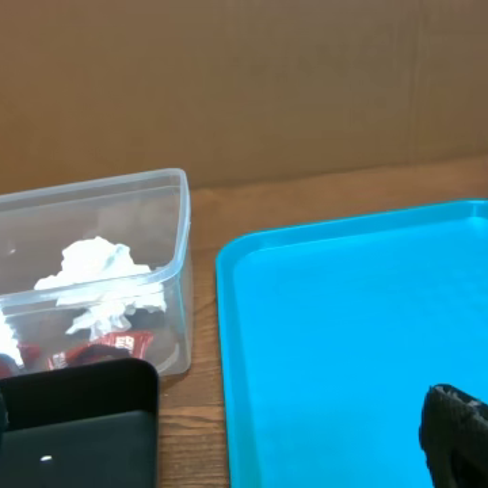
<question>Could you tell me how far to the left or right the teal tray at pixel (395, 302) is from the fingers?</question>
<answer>14.5 centimetres to the right</answer>
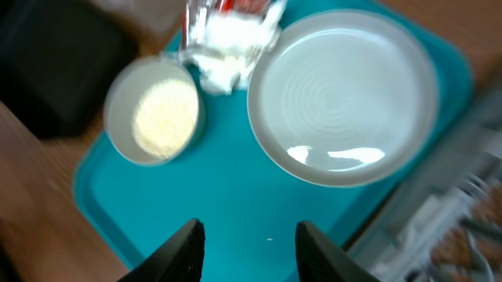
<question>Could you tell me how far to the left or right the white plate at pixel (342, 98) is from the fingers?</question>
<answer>10.1 centimetres to the right</answer>
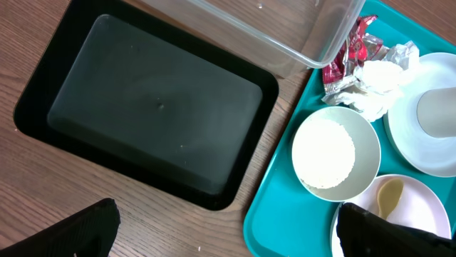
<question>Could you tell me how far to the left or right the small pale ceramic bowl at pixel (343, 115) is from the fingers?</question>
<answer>15.3 centimetres to the right</answer>
